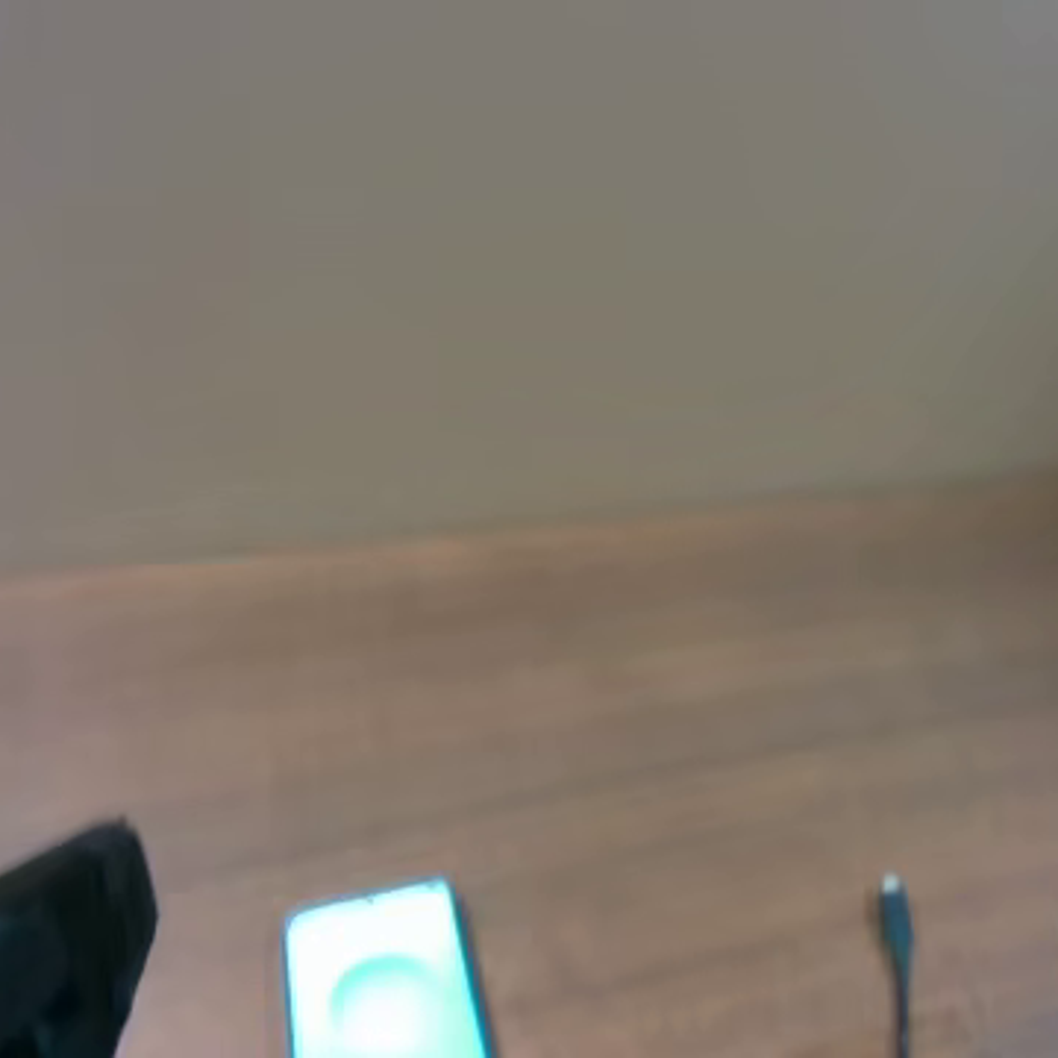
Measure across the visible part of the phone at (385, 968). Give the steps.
Actual size ≈ 7.2 cm
Edges: (286, 968), (471, 968)
Apparent size = 471 - 286 = 185 px
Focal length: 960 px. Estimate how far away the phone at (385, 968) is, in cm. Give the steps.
Distance from the camera = focal length * actual size / apparent size = 960 * 7.2 / 185 = 37.4 cm
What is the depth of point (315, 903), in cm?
40.3
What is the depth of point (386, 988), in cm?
36.7
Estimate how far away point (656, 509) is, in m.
0.680
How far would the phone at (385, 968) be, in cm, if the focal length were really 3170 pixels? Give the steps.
Distance from the camera = focal length * actual size / apparent size = 3170 * 7.2 / 185 = 123.4 cm
